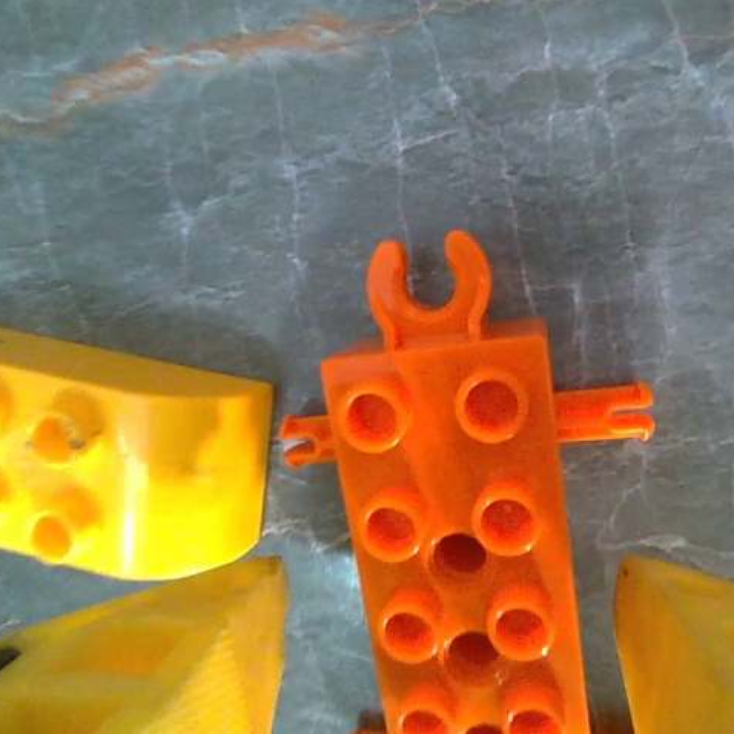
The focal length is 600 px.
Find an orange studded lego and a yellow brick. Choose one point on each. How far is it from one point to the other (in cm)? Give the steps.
Orange studded lego: at (447, 502), depth ≈ 8.5 cm
Yellow brick: at (99, 464), depth ≈ 9.3 cm
Offset across the image ≈ 5.5 cm
Depth offset = 9.3 − 8.5 = 0.8 cm
Distance = √(offset across the image² + depth offset²) = √(5.5² + 0.8²) = 5.6 cm
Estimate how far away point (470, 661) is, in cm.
9.2
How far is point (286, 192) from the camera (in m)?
0.099
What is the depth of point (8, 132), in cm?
10.4
